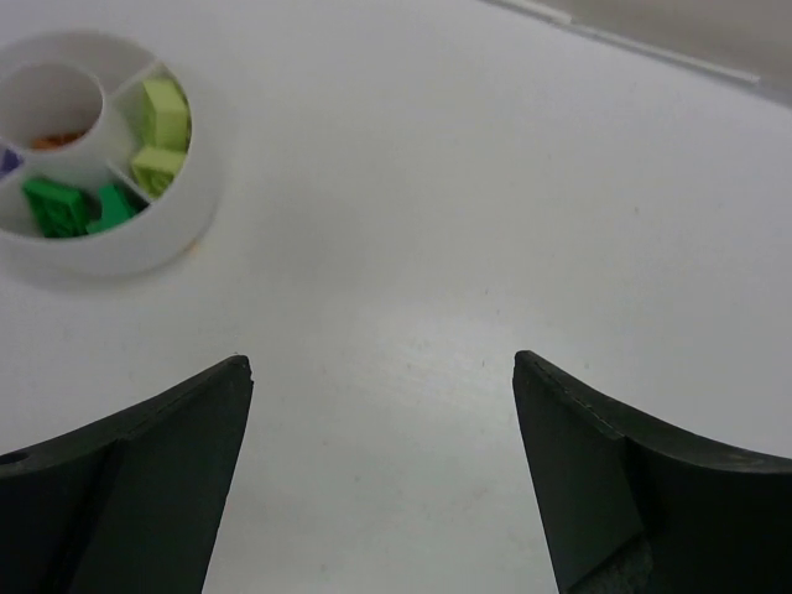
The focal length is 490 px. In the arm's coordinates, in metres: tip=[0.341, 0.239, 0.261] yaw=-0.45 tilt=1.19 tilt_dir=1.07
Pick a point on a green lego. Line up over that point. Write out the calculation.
Green lego: at (58, 207)
Spot straight below the gripper: (359, 419)
Error right in the image ≈ -0.191 m
Error up in the image ≈ 0.122 m
Image right, in the arm's axes = (cos(yaw), sin(yaw)) = (cos(-0.45), sin(-0.45)) = (0.900, -0.435)
Image up, in the arm's axes = (-sin(yaw), cos(yaw)) = (0.435, 0.900)
Move = error right * image right + error up * image up = -0.191 * (0.900, -0.435) + 0.122 * (0.435, 0.900) = (-0.119, 0.193) m
New position = tip + move = (0.341, 0.239) + (-0.119, 0.193) = (0.222, 0.432) m
Distance to move = sqrt((-0.119)^2 + 0.193^2) = 0.227 m
Lined up already (within 0.02 m)? 0.227 >= 0.02, so no
